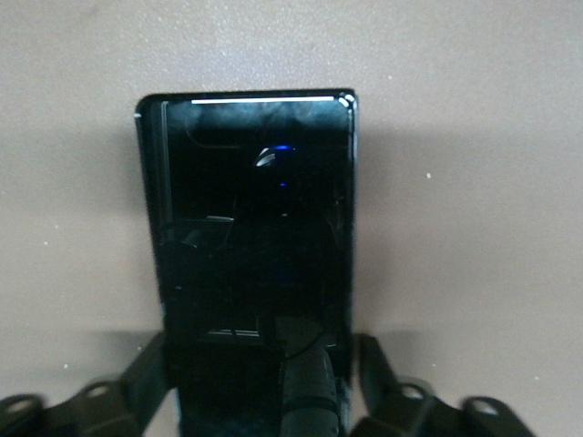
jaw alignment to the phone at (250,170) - 0.4 cm to the left / 8.1 cm up
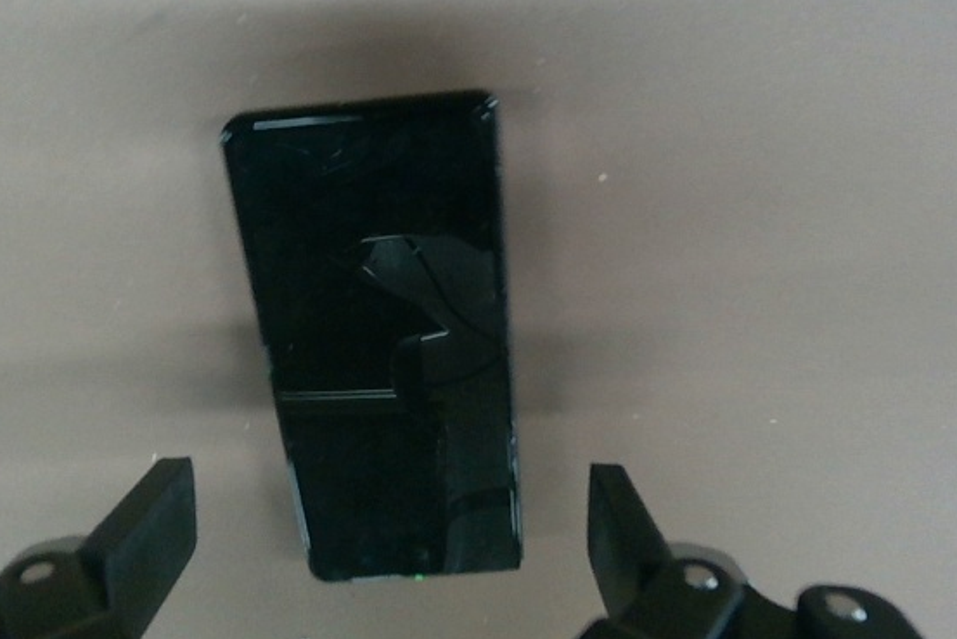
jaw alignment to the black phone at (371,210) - 0.8 cm to the left / 6.4 cm up
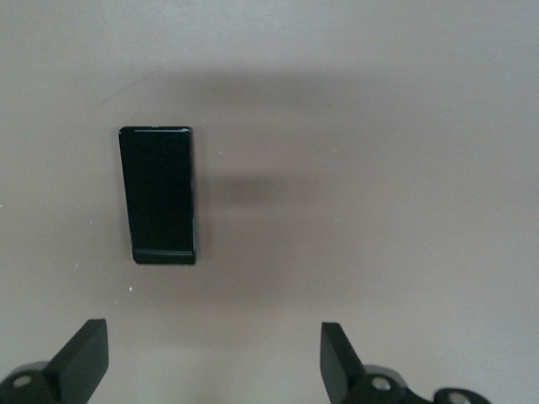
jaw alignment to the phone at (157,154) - 7.2 cm to the left / 8.0 cm up
